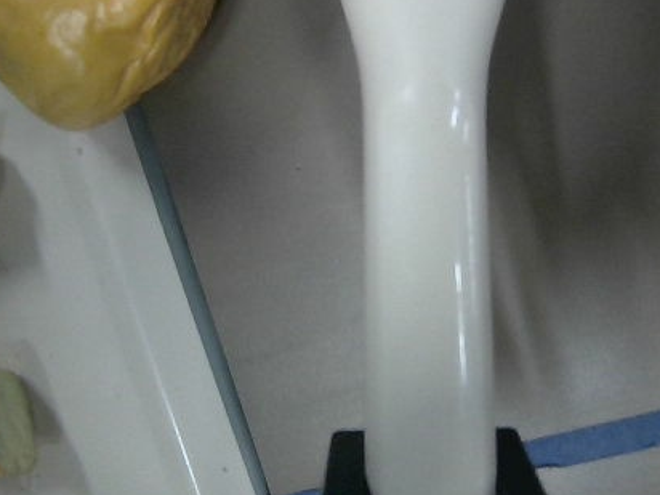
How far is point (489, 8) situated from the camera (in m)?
0.128

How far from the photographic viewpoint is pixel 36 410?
0.261 m

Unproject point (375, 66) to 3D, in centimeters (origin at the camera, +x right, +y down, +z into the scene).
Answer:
(0.8, -3.2, 13.1)

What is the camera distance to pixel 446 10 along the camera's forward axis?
0.125m

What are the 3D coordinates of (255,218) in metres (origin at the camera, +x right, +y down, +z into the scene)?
(-0.023, -0.009, 0.229)

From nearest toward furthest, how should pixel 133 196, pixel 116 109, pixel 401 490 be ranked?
pixel 401 490, pixel 116 109, pixel 133 196

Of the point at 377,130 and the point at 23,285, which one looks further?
the point at 23,285

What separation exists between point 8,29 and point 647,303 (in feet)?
0.598

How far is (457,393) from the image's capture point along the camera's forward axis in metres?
0.127

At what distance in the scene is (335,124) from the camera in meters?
0.218

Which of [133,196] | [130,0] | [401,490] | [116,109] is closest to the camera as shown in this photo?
[401,490]

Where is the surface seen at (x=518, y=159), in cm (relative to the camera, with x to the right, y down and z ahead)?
(5.2, -2.5, 20.4)

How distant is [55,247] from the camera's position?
0.815ft

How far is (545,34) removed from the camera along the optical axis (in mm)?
198

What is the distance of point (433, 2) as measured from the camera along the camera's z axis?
12.5cm

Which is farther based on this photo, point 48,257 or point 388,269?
point 48,257

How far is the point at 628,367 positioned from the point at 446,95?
0.388 feet

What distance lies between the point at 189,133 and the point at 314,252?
0.175ft

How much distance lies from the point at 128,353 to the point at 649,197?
6.56 inches

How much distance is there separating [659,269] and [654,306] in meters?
0.010

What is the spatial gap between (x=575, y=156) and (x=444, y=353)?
0.321ft

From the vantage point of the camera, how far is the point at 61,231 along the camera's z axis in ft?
0.810
